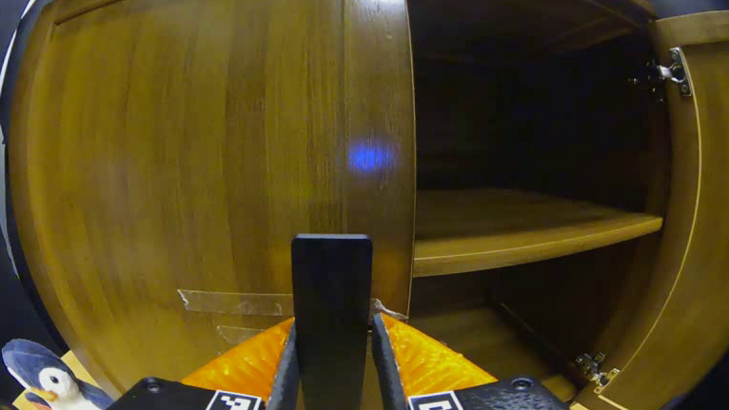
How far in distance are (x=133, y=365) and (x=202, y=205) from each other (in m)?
0.17

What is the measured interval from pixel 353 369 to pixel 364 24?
0.613ft

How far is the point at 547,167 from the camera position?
0.38 m

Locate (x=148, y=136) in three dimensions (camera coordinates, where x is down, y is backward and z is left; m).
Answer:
(-0.037, -0.120, 0.107)

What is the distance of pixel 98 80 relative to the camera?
0.11m

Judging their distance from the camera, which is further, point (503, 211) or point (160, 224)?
point (503, 211)

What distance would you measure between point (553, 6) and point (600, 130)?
177 millimetres

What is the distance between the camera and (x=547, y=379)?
0.970 ft

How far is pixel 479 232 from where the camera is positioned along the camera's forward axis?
0.21 meters

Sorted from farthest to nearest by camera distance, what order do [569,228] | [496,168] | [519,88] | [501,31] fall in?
1. [496,168]
2. [519,88]
3. [501,31]
4. [569,228]

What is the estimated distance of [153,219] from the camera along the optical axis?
0.423ft

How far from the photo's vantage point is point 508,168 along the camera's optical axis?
483 mm

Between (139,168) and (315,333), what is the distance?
4.90 inches

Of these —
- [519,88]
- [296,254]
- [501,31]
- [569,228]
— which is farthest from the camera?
[519,88]

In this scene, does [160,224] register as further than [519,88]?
No

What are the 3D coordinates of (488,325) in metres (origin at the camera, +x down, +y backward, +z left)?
(0.242, -0.464, -0.218)

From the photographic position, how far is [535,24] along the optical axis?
0.22m

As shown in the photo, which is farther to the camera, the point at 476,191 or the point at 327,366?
the point at 476,191

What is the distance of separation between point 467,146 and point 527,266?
25.3 cm

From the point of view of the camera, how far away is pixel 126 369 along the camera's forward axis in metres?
0.14

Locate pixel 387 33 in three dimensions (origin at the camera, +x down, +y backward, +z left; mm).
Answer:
(-93, -125, -12)

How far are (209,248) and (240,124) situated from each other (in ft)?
0.23

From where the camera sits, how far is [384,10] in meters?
0.12
